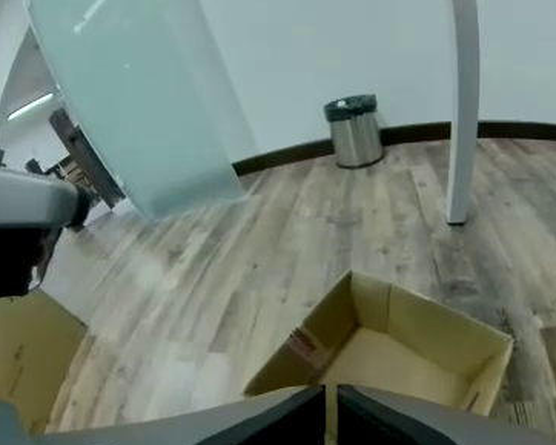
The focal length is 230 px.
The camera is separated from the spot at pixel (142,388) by 56.0 cm.
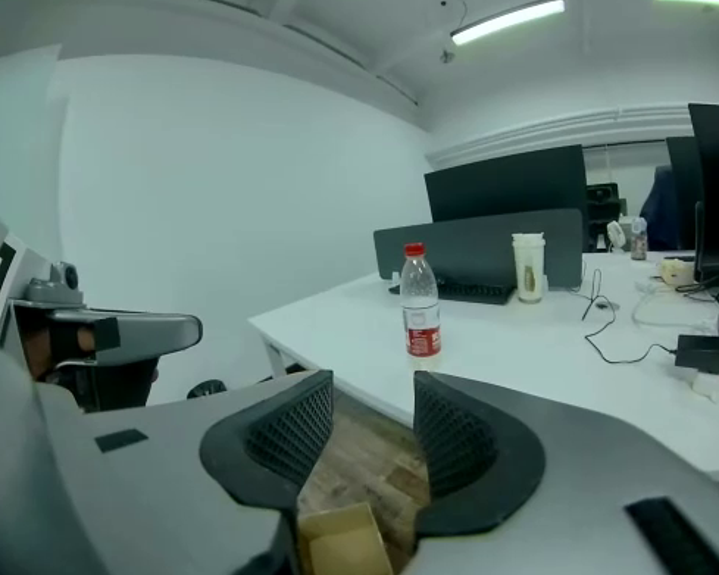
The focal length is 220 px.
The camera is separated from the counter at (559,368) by 28.6 cm.
